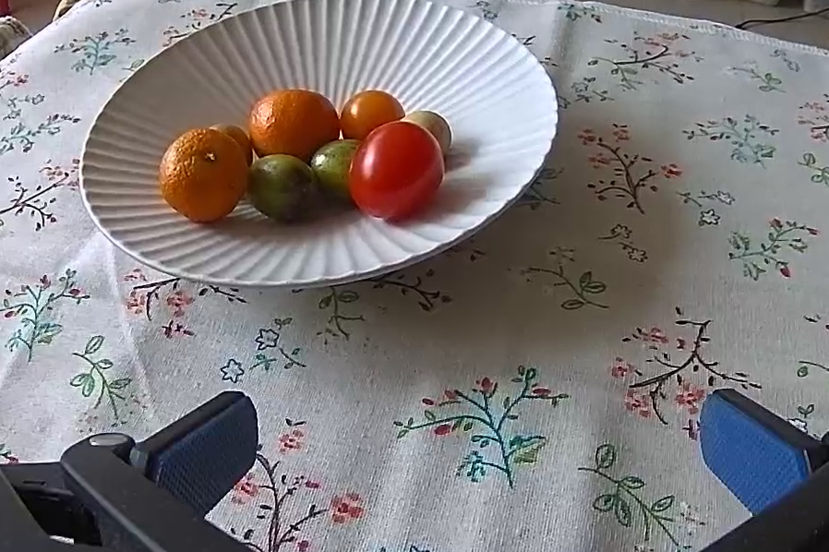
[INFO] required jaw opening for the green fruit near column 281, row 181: 0.028 m.
